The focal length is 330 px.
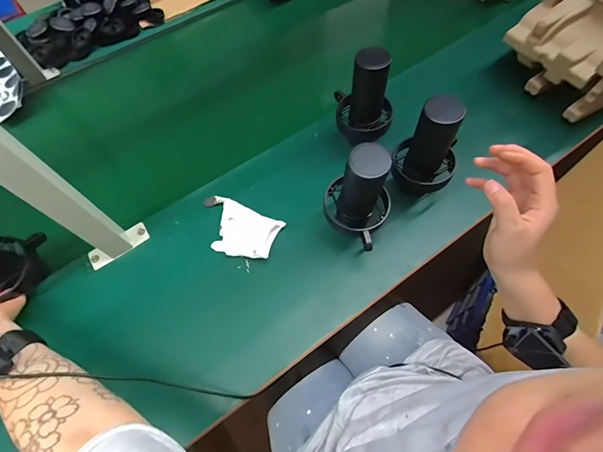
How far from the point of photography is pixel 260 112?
129.6 centimetres

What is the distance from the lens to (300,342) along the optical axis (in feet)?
2.086

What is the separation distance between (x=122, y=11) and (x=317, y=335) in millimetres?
913

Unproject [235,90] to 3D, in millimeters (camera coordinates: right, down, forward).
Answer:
(-249, -515, 1245)

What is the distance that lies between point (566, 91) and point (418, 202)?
1.125ft

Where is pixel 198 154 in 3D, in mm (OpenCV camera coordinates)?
(-443, -308, 1419)

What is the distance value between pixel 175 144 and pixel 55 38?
23.65 inches

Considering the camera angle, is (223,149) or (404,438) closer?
(404,438)

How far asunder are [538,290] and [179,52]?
1.238 m

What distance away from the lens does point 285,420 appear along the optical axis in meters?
0.528

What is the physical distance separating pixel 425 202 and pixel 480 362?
28.0 centimetres

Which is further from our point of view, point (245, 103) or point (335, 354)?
point (245, 103)

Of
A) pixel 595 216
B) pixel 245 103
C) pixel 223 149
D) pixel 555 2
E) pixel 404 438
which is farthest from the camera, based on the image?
pixel 223 149

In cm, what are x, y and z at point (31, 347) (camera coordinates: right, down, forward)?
(-32.2, 14.4, 39.2)

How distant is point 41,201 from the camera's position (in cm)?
39.9

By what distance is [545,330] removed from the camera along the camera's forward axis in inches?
13.76

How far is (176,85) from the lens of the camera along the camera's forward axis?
122.9 centimetres

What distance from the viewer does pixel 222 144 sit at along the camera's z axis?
140.6cm

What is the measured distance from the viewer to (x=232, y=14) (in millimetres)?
1020

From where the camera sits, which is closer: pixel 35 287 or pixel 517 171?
pixel 517 171

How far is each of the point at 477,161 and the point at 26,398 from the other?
1.748ft

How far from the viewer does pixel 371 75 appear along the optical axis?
493 millimetres

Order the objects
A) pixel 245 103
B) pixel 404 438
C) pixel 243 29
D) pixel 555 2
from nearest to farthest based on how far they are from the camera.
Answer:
pixel 404 438 < pixel 555 2 < pixel 243 29 < pixel 245 103
